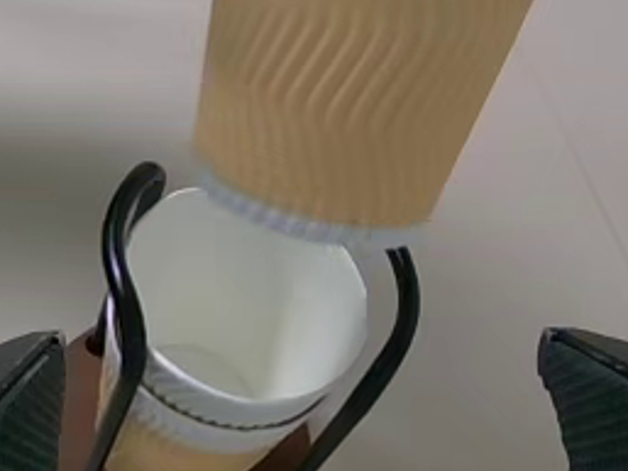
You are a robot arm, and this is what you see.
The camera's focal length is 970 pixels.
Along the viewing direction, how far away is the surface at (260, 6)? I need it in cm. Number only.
18.8
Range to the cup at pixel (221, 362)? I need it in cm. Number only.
33.6
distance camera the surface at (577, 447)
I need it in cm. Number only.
10.1
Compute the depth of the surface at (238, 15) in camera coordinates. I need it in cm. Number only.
19.4
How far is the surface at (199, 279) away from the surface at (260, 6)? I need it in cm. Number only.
14.1
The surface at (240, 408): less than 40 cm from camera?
yes
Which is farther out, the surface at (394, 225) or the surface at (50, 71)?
surface at (50, 71)
